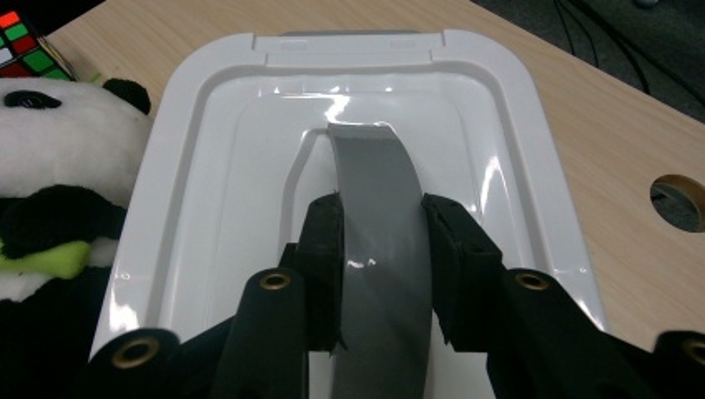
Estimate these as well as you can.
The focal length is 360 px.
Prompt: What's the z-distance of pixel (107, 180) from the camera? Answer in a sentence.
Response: I'd say 8.2 in.

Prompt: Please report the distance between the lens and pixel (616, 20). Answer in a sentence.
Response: Pixel (616, 20) sits about 48.6 in away.

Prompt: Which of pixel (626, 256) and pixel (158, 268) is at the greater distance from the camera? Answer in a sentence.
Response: Pixel (626, 256) sits farther back.

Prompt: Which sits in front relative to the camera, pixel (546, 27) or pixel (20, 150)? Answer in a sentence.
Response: The nearer one is pixel (20, 150).

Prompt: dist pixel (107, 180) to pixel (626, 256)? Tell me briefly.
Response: Straight line: 13.9 in.

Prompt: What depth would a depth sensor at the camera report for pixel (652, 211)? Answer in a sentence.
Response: It's roughly 11.0 in from the lens.

